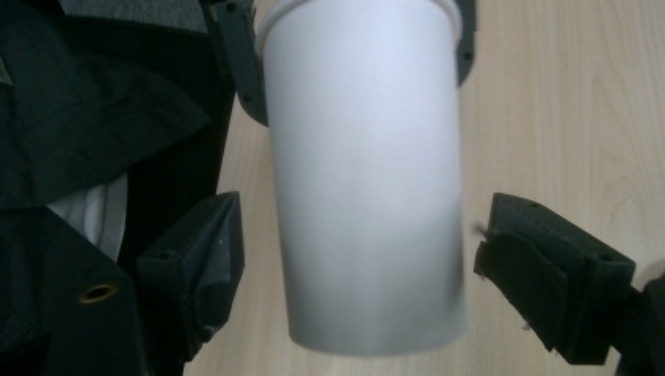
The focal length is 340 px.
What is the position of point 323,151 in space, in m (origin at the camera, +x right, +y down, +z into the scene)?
(-0.002, -0.010, 0.093)

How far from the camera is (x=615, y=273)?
62 millimetres

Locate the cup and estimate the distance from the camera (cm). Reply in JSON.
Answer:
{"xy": [364, 180], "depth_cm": 9.0}

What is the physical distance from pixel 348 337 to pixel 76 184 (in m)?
0.242

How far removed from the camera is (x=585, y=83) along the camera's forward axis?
243 millimetres

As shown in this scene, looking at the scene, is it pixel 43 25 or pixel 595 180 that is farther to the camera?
pixel 43 25

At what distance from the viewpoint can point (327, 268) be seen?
0.303 ft

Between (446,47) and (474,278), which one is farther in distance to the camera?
(474,278)

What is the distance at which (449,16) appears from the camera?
0.109 metres

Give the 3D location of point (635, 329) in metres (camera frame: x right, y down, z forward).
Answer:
(0.054, 0.025, 0.061)

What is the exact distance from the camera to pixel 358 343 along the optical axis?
0.089 m

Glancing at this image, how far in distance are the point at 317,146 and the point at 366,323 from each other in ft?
0.160

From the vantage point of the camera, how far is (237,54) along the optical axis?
114mm

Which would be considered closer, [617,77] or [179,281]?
[179,281]

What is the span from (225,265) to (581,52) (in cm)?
29.3

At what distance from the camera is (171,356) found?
6.6 cm

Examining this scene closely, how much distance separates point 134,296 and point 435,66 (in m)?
0.093

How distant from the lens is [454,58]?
0.109m
